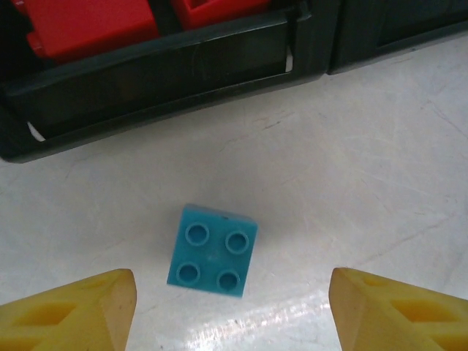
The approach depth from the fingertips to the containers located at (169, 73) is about 0.032m.
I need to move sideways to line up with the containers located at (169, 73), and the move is 0.021m to the left.
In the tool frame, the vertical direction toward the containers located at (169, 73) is up.
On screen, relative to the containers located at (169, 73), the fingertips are lower.
